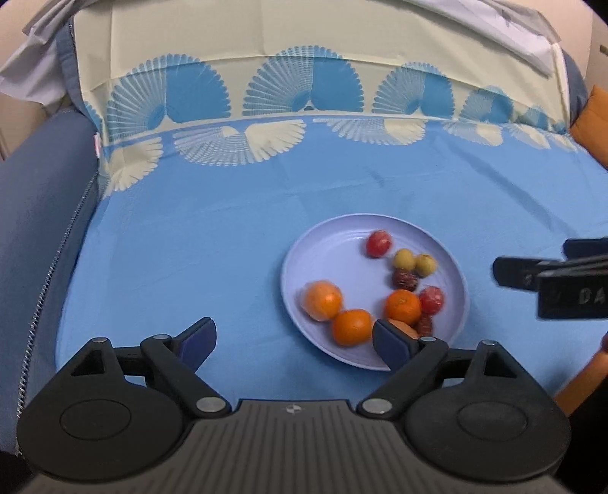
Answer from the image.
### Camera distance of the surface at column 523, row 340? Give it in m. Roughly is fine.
0.24

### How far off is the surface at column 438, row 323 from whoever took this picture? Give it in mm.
261

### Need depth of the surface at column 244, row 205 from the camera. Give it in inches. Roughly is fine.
16

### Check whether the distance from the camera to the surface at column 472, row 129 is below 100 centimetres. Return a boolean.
true

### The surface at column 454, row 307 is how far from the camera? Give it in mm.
265

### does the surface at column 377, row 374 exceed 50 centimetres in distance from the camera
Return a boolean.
false

